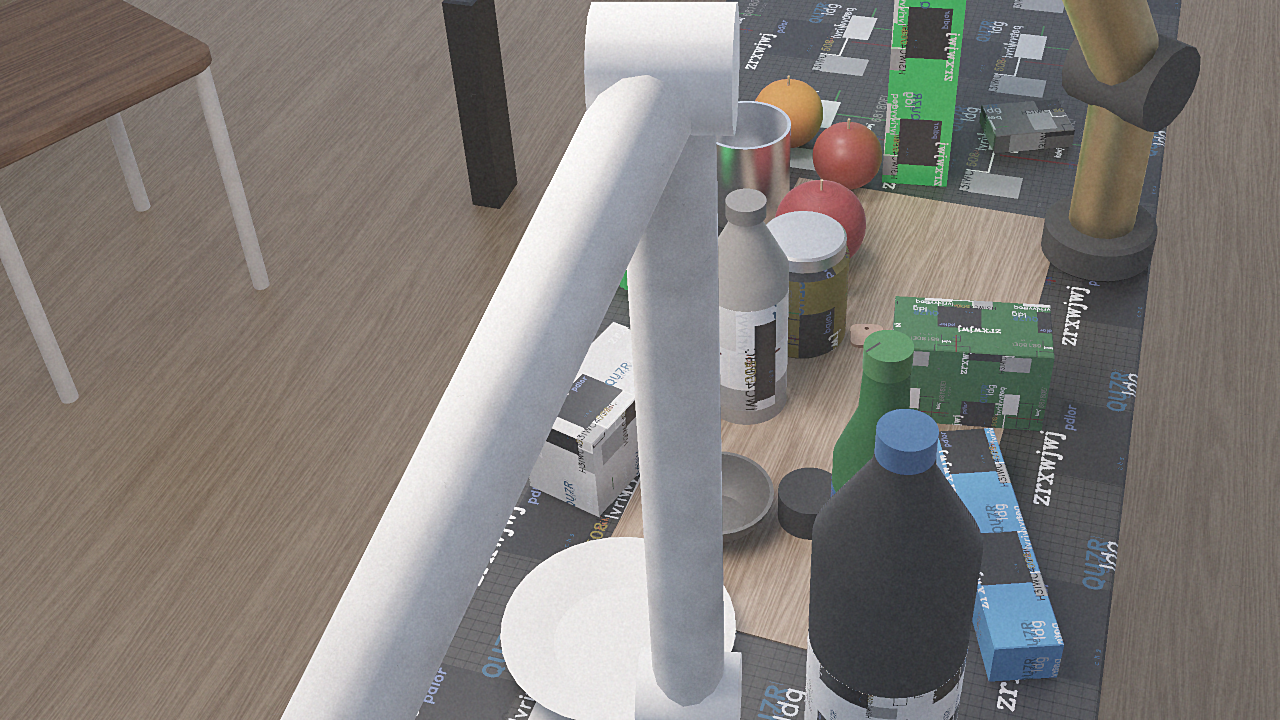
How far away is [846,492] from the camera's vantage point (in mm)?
736

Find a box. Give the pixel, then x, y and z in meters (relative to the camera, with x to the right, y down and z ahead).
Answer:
(978, 360), at (0.257, 0.000, 1.095)

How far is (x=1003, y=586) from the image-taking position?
972 millimetres

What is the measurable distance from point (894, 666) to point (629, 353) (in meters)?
0.419

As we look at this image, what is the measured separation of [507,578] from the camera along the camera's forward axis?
104.9 centimetres

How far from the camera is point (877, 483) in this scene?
0.711 metres

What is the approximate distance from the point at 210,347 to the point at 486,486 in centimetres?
203.3

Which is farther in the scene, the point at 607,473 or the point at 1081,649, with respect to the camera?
the point at 607,473

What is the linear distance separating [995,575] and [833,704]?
232mm

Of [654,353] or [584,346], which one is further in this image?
[654,353]

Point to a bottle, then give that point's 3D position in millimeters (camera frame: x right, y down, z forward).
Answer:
(752, 313), at (84, -35, 1080)

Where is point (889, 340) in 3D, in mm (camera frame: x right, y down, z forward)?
(151, -12, 871)

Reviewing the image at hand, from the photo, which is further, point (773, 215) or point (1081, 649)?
point (773, 215)

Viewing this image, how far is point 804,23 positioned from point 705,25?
1148 mm

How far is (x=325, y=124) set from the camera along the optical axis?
2936mm

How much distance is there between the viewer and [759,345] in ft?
3.615

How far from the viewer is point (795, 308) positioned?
117.1 cm

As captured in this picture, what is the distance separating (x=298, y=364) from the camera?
236.9cm

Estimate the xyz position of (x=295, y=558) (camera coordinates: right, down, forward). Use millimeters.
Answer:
(-489, 282, 2048)
